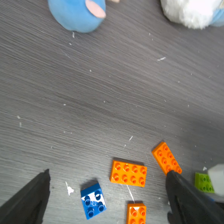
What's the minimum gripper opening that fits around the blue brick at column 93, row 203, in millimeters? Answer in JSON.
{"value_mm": 32}
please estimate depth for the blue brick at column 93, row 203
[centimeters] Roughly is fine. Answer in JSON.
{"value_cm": 19}
